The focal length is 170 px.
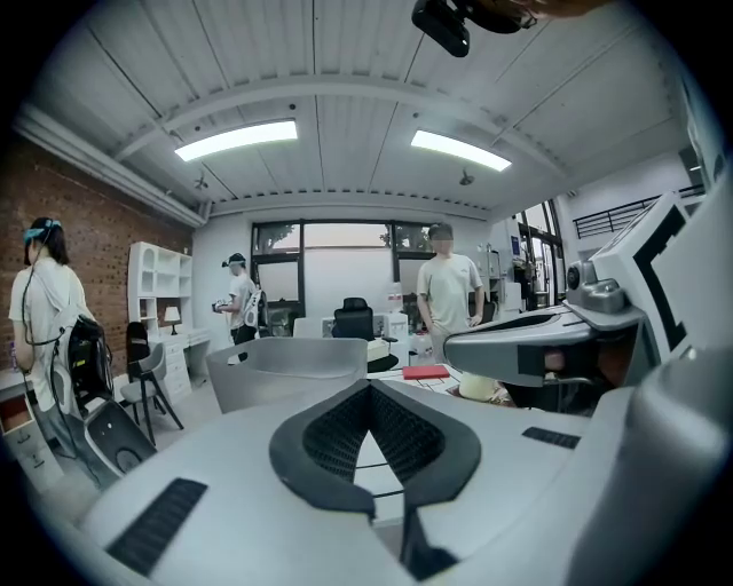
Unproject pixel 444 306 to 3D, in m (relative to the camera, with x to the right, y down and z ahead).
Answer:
(0.677, 0.085, 1.412)

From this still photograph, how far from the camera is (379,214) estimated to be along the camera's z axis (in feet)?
9.734

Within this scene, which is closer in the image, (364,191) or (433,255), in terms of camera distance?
(364,191)

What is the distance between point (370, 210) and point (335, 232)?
75.2 centimetres

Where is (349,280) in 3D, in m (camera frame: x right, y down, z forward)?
(-0.285, -0.271, 3.038)

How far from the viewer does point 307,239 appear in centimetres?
292.6

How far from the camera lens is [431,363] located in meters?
2.555

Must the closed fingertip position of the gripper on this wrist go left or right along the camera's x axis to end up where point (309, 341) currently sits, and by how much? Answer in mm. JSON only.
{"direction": "left", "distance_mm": 181}

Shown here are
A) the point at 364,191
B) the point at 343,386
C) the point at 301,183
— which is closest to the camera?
the point at 343,386

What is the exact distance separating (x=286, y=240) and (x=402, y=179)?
2196 mm

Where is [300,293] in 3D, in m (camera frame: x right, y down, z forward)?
(-1.117, -0.047, 2.859)

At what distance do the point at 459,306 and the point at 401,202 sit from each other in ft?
7.376

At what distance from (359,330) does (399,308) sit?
77.4 centimetres

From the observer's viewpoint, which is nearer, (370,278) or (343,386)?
(343,386)

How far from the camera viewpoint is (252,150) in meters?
1.432

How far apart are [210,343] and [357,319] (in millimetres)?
2297

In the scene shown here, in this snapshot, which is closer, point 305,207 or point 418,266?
point 305,207

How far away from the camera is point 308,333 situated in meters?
2.506

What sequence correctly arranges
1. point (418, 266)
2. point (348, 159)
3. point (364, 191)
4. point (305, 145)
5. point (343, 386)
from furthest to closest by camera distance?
1. point (418, 266)
2. point (364, 191)
3. point (348, 159)
4. point (305, 145)
5. point (343, 386)

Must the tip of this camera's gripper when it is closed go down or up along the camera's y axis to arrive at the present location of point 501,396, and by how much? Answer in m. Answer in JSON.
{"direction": "down", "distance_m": 0.243}

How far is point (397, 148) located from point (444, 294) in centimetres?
180.6

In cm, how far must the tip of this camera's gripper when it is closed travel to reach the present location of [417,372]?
69.7

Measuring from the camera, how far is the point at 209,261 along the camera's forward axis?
2.307 metres

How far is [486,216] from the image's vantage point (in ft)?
10.364

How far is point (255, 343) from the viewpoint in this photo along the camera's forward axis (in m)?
0.485

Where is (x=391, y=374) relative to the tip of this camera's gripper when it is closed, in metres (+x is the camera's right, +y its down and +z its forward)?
(0.107, 0.306, 0.639)

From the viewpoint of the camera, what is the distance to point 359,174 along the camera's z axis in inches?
86.21
